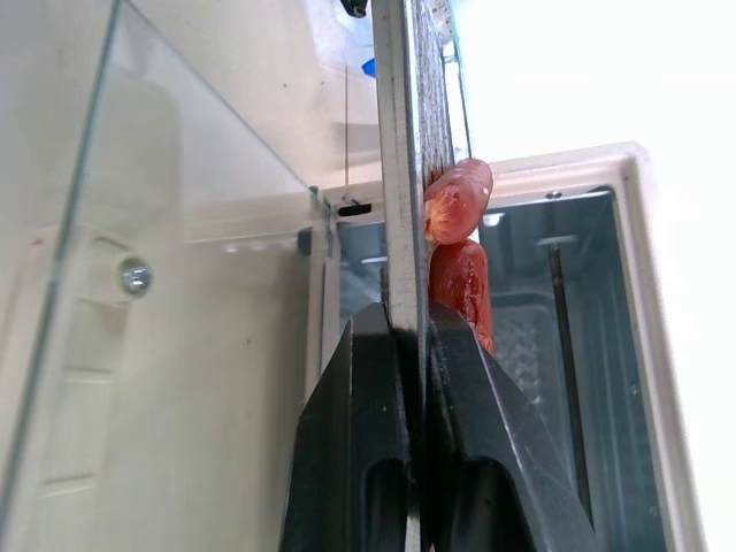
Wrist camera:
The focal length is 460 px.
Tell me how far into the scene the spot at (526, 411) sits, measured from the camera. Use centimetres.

approx. 6.2 cm

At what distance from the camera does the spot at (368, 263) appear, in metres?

approx. 0.302 m

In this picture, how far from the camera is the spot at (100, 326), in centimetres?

approx. 16.7 cm

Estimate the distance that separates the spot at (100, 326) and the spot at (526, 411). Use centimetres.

approx. 15.9 cm

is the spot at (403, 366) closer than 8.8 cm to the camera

yep

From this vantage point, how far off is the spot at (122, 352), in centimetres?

approx. 17.5 cm

